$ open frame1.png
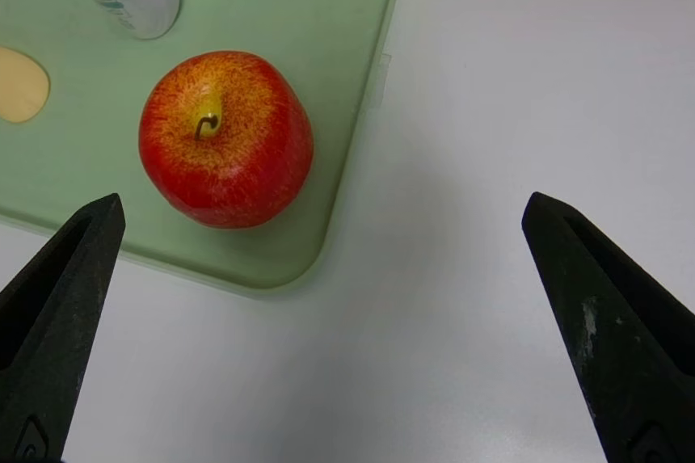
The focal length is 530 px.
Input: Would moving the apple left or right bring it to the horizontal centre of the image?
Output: right
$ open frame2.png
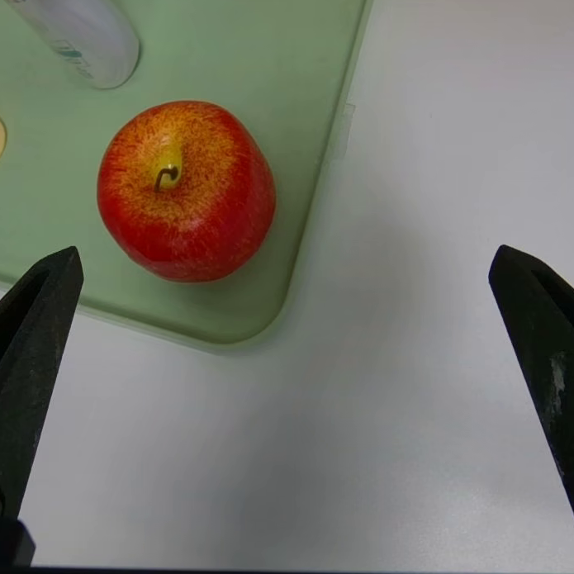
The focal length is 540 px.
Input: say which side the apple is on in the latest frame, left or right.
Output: left
